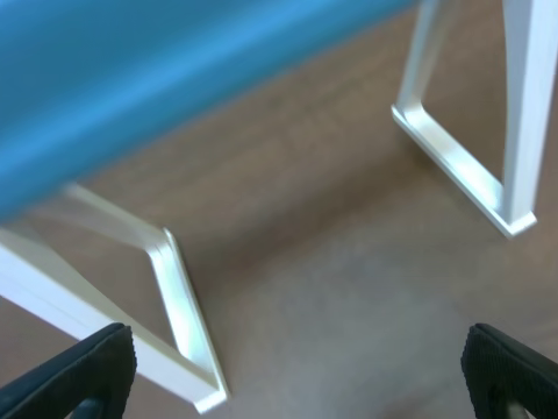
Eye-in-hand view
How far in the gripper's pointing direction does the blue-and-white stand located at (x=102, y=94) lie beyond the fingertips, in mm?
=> About 78 mm along the axis.
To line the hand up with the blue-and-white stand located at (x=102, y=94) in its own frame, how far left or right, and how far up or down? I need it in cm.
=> Go 7.6 cm left and 4.7 cm up.
